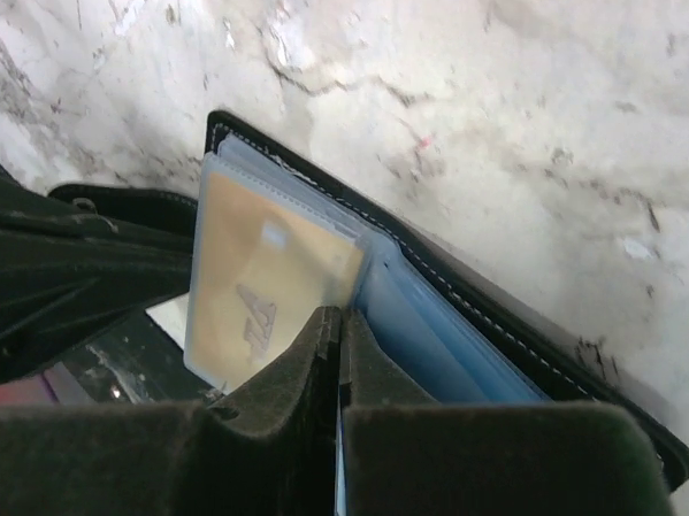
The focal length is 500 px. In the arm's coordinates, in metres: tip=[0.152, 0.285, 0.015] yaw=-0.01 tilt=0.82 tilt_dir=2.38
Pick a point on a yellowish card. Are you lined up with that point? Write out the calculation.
Yellowish card: pixel (277, 268)
Going straight down, the gripper lands at: (356, 310)
Gap right in the picture ≈ -0.020 m
Gap up in the picture ≈ 0.013 m
Picture right, in the arm's axes = (cos(yaw), sin(yaw)) = (cos(-0.01), sin(-0.01)) = (1.000, -0.010)
Picture up, in the arm's axes = (-sin(yaw), cos(yaw)) = (0.010, 1.000)
Move = gap right × picture right + gap up × picture up = -0.020 × (1.000, -0.010) + 0.013 × (0.010, 1.000) = (-0.020, 0.013) m
Goal = tip + move = (0.152, 0.285) + (-0.020, 0.013) = (0.132, 0.298) m
Length of the move = √((-0.020)² + 0.013²) = 0.024 m
Lined up (within 0.02 m)? 0.024 ≥ 0.02, so no
